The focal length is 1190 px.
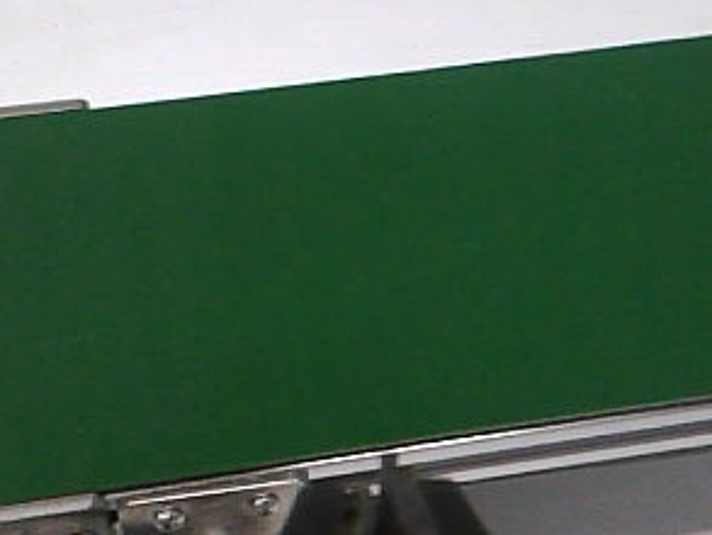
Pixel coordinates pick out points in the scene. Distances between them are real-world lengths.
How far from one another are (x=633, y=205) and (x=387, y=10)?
0.221 m

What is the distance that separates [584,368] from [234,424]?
0.317 feet

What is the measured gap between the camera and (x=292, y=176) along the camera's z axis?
1.243 ft

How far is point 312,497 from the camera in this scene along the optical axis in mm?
114

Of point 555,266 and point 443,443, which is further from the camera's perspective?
point 555,266

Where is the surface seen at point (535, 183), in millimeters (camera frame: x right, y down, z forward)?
(57, -26, 375)

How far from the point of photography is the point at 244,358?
33.0 centimetres

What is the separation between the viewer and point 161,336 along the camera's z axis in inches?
13.20

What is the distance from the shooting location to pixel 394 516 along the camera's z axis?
112mm

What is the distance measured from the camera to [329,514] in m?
0.109

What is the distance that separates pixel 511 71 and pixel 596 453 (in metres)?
0.146

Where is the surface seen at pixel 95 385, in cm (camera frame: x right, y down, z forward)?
(-7.1, 3.2, 32.4)

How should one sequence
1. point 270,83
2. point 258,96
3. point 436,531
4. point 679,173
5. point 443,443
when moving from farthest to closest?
point 270,83 > point 258,96 > point 679,173 > point 443,443 > point 436,531

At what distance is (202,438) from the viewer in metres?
0.312

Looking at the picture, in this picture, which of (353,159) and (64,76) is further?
(64,76)

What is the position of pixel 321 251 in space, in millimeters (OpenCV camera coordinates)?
(-10, -5, 357)

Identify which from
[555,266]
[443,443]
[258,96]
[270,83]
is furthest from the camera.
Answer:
[270,83]

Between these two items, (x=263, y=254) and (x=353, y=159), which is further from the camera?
(x=353, y=159)

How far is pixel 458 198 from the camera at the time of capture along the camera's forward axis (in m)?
0.371

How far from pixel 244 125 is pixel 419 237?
7.6 centimetres

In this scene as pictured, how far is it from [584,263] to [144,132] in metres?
0.149

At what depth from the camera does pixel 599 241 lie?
0.358 m

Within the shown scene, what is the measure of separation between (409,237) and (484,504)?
8.2 cm
